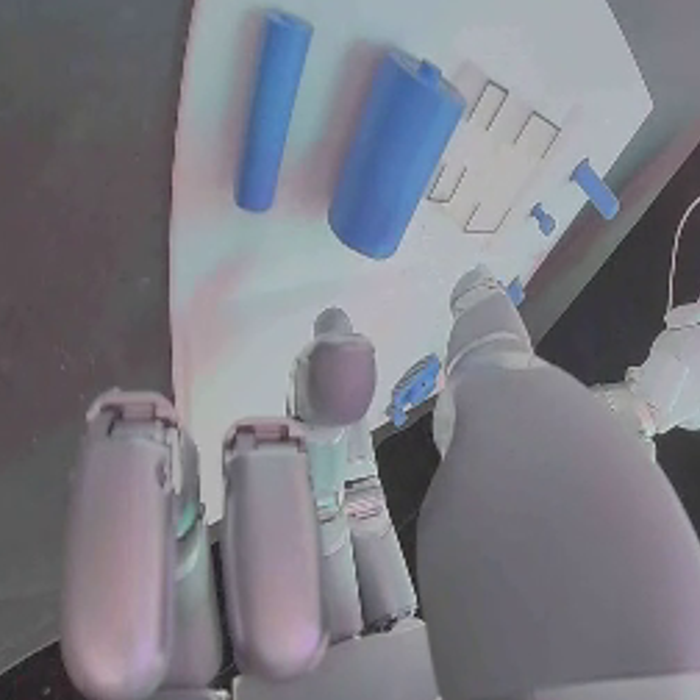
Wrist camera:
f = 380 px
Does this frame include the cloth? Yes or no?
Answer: no
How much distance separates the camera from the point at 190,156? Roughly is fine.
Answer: 11 centimetres
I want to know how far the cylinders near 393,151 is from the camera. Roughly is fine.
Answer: 12 centimetres
